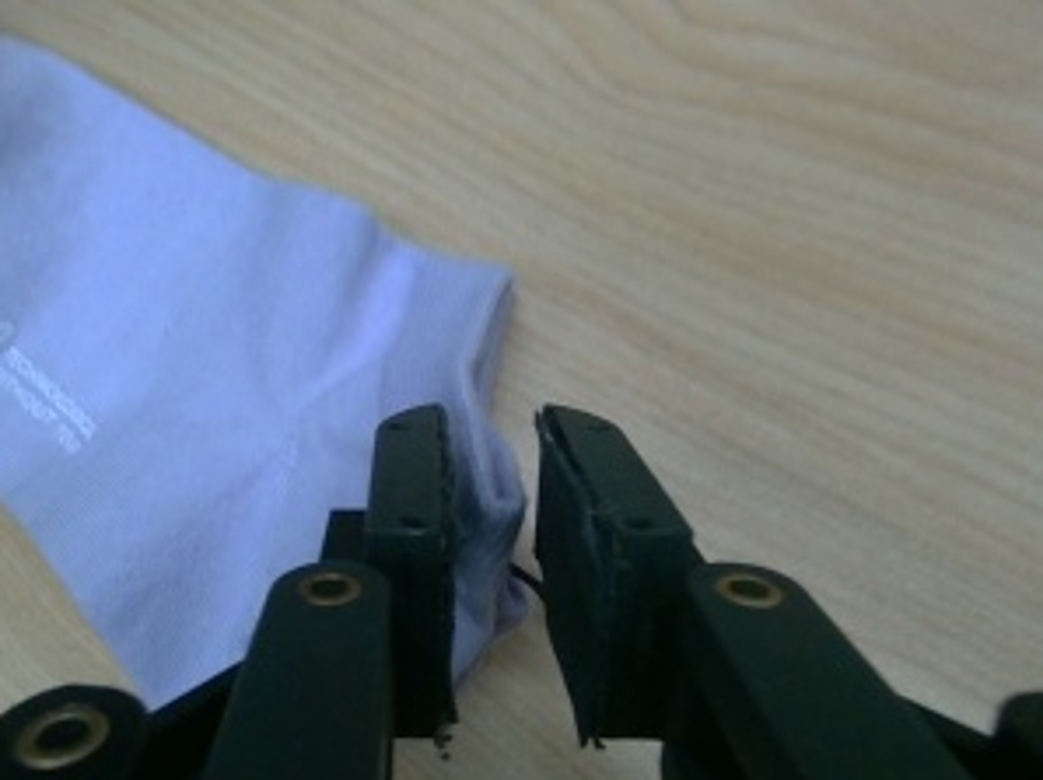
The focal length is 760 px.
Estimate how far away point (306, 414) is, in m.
0.12
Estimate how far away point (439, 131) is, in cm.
16.6
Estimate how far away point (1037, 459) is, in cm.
12.9
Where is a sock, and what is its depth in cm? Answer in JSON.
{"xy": [141, 323], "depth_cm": 14.6}
